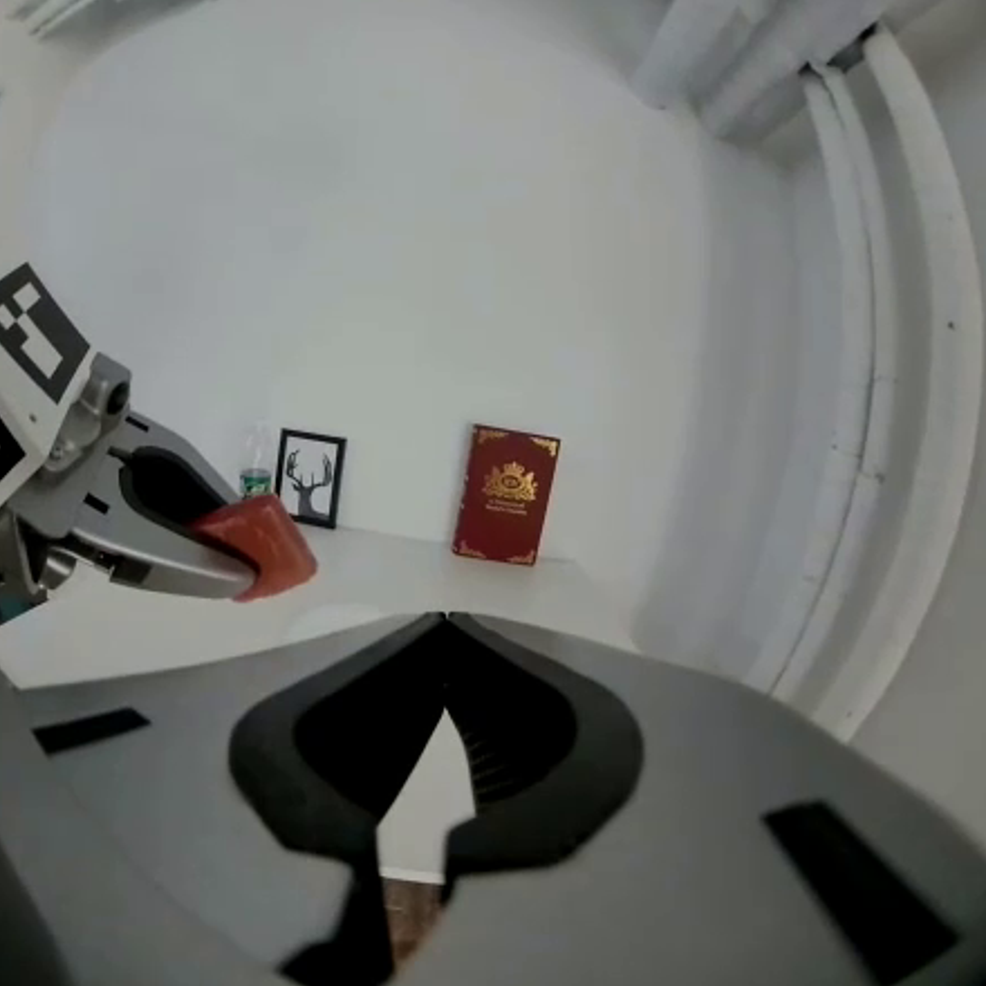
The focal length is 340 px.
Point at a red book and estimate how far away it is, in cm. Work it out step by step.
Location: (512, 464)
Edges: (465, 489), (548, 504)
Apparent size = sqrt((548 - 465)^2 + (504 - 489)^2) = 84 px
Physical size: about 17.6 cm
Depth = focal length * physical size / apparent size = 340 * 17.6 / 84 = 71.2 cm
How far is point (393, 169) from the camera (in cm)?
63.7
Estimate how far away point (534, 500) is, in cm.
67.7
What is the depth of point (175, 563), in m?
0.125
